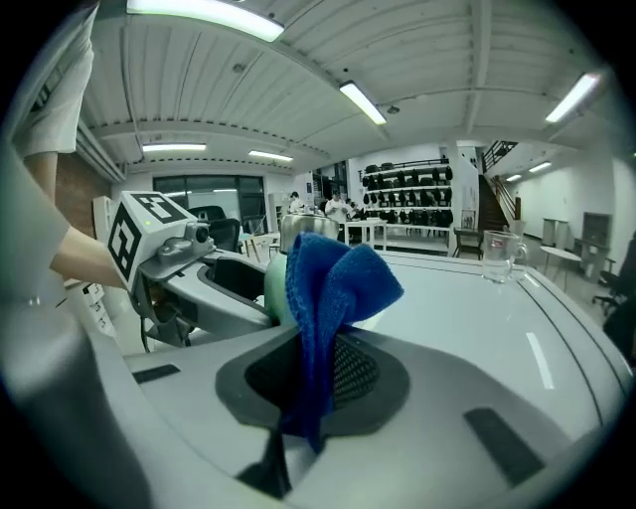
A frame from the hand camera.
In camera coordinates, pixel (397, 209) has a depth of 2.99 metres.
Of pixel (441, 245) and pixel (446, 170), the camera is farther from pixel (441, 245).
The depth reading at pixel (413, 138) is 2.66 metres.
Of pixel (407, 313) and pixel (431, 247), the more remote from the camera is pixel (431, 247).
